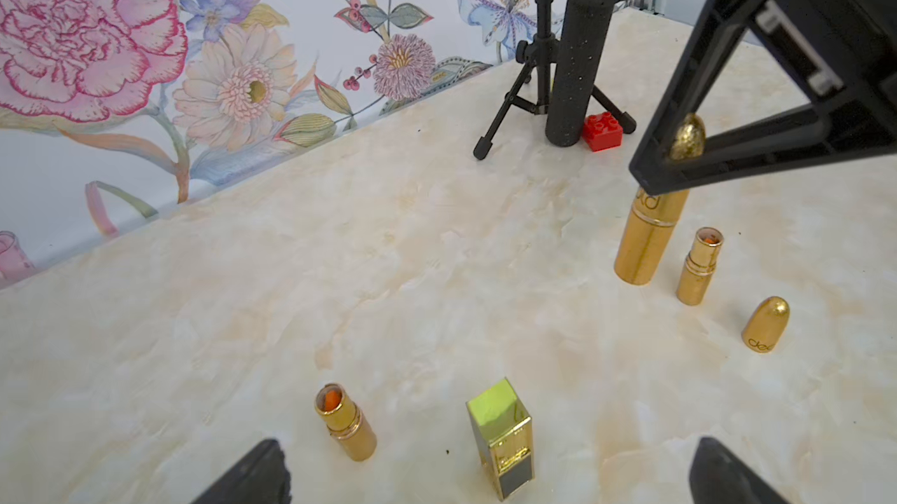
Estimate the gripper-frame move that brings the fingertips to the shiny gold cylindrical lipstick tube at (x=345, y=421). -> 78 millimetres to the left / 106 millimetres down / 98 millimetres forward
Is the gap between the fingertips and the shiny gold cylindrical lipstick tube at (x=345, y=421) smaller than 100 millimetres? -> no
